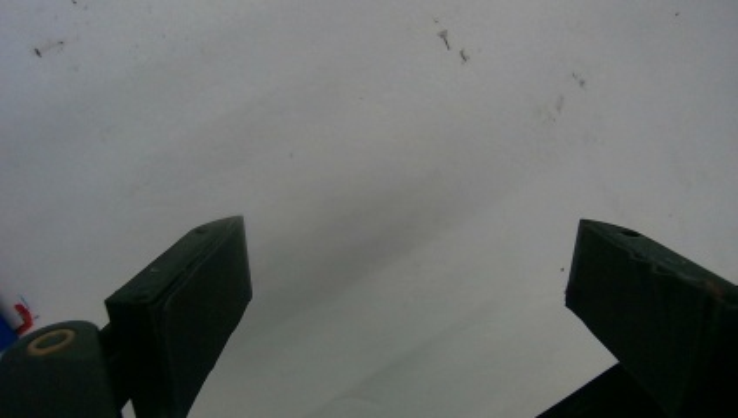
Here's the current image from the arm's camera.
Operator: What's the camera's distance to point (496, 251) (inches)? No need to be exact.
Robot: Around 6 inches.
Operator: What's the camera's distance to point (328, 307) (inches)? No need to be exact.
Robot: Around 6 inches.
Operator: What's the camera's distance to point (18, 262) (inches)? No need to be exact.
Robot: Around 5 inches.
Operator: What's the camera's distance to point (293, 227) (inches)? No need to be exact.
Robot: Around 6 inches.
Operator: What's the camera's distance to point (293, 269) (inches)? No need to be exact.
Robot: Around 6 inches.
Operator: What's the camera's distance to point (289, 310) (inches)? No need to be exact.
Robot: Around 6 inches.
